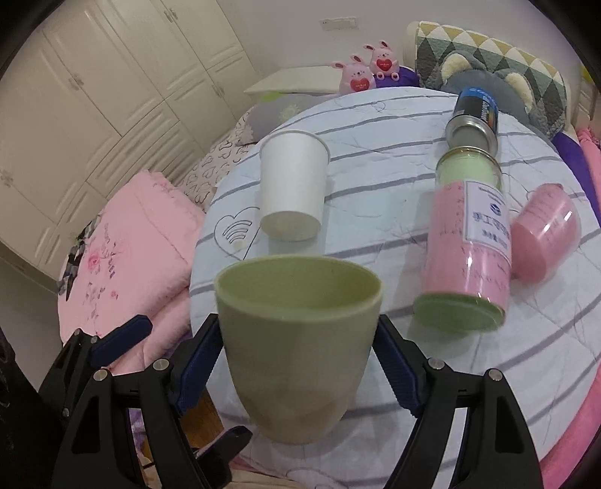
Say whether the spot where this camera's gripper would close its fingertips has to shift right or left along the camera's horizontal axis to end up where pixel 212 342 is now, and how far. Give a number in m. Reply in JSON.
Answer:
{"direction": "left", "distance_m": 0.040}

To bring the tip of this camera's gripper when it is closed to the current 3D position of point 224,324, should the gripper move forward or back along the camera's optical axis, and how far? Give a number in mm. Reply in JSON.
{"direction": "back", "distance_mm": 39}

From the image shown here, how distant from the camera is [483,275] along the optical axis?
0.094 metres

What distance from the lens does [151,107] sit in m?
1.125

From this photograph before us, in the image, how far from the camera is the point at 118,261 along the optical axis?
2.058 feet

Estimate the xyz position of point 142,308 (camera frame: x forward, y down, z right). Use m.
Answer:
(0.526, 0.139, -0.427)

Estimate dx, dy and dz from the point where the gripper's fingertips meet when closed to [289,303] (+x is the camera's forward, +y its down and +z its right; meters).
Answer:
(0.000, -0.011, -0.006)

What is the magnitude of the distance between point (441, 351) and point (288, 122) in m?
0.376

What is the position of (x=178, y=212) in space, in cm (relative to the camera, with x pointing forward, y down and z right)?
(71.8, -15.5, -40.7)

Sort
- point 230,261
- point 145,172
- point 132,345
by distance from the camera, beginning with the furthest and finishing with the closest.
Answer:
point 145,172
point 230,261
point 132,345

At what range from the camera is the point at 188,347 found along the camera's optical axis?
0.279 ft

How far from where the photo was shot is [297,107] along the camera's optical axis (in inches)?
36.10

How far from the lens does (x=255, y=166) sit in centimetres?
29.9

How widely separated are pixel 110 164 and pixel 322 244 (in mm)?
1714

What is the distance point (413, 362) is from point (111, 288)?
0.822m

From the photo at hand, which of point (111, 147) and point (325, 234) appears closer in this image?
point (325, 234)

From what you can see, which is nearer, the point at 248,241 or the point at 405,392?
the point at 405,392

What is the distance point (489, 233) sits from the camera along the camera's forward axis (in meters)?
0.101

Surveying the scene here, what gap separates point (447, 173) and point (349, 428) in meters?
0.205

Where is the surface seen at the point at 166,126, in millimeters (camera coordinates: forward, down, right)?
(1297, -957, -947)

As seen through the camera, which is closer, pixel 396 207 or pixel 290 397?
pixel 290 397

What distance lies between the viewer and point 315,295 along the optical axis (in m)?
0.128

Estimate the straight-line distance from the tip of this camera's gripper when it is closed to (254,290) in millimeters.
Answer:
31

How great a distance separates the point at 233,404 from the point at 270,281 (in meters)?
0.125

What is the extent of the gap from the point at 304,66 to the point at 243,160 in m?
1.481

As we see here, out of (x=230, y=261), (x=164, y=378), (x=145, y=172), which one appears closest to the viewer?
(x=164, y=378)

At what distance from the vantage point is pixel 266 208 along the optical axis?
186 mm
